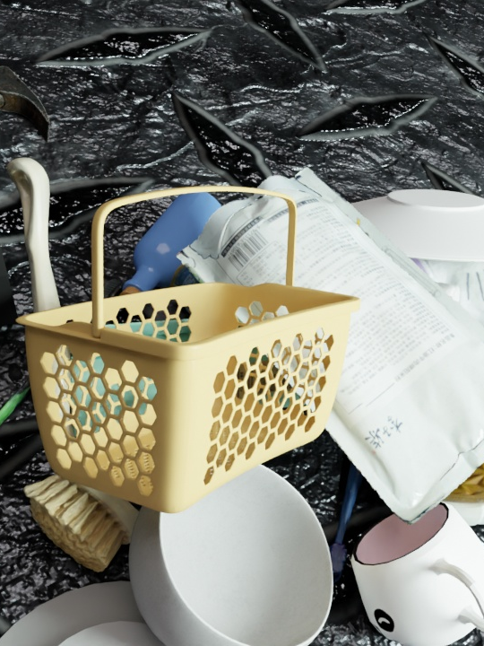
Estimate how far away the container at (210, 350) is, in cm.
49.2
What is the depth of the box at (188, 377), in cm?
61.6
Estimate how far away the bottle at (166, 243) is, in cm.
69.7
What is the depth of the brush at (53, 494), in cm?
53.0
